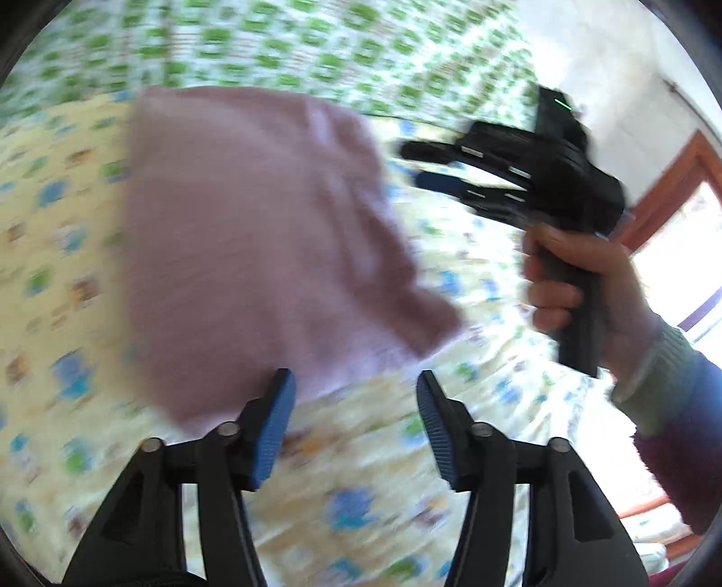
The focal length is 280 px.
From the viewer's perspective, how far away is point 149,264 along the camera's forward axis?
11.1 centimetres

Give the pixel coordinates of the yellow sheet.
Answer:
(361, 474)

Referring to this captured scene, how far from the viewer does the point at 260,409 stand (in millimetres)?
89

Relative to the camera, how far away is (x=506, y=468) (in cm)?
5.6

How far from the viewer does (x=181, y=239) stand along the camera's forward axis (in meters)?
0.123

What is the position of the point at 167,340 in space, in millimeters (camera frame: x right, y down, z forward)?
(-90, 17, 110)

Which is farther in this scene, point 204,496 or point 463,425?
point 463,425

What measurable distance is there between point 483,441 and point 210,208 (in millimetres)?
168

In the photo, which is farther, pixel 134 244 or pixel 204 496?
pixel 134 244

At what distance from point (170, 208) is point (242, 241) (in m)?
0.048

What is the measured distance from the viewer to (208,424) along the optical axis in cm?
11.1

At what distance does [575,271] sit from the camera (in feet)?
0.409

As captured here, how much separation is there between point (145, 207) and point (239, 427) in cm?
12.7

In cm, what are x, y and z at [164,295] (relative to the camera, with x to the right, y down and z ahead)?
(-9.4, -0.4, 11.3)

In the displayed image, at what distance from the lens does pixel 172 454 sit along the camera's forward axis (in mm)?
62

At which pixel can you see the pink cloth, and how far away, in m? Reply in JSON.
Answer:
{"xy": [253, 235], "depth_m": 0.148}

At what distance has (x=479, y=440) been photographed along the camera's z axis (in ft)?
0.228
